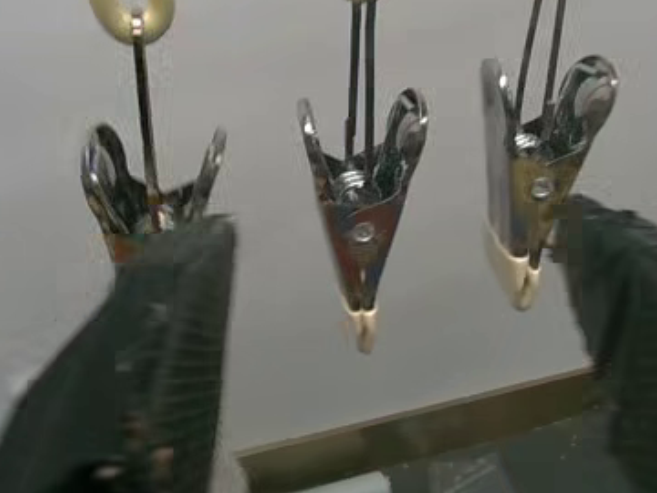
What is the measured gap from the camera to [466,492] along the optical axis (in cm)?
107.5

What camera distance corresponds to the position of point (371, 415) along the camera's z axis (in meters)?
1.005

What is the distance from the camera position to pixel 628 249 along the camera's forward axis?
0.085m

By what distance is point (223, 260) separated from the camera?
9.2 cm

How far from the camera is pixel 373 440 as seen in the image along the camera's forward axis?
104.0 centimetres

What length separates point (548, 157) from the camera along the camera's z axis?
21.8 centimetres

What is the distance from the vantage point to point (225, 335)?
0.091 metres
